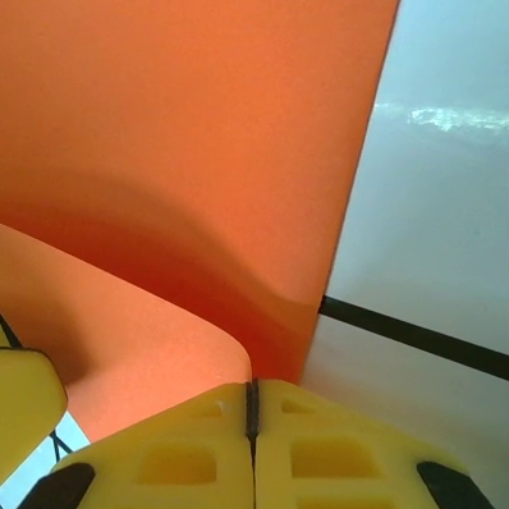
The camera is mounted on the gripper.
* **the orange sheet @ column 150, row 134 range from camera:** 10.6 cm
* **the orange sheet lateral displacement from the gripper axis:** 2.2 cm left
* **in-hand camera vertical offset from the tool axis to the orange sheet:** 4.2 cm up
